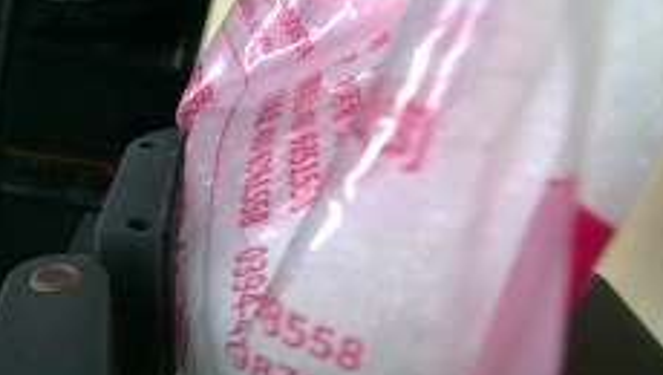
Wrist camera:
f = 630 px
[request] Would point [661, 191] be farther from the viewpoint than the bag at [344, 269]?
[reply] yes
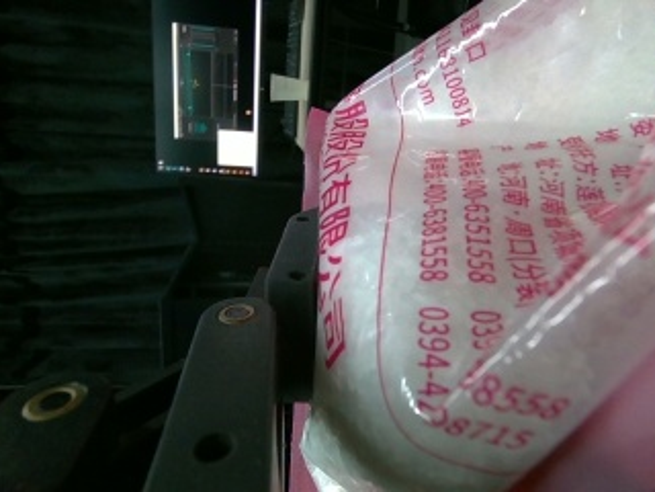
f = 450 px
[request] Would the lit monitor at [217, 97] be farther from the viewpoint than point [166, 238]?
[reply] no
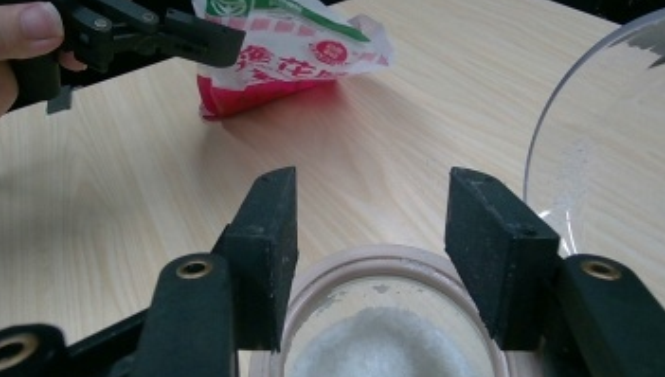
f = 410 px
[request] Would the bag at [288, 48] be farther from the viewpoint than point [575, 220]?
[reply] yes
